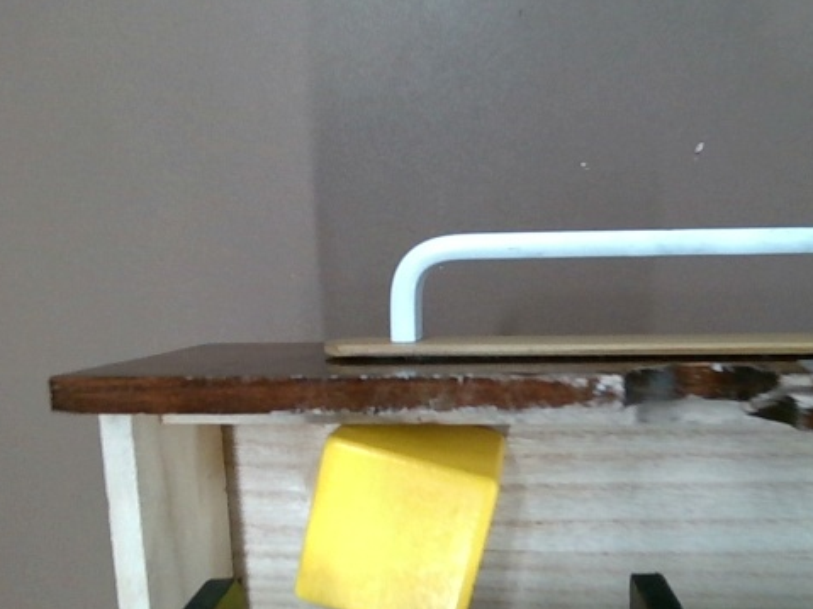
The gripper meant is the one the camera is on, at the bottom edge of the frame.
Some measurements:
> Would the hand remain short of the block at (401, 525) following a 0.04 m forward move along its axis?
no
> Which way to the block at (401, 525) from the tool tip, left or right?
left
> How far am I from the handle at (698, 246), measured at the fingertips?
11.3 cm
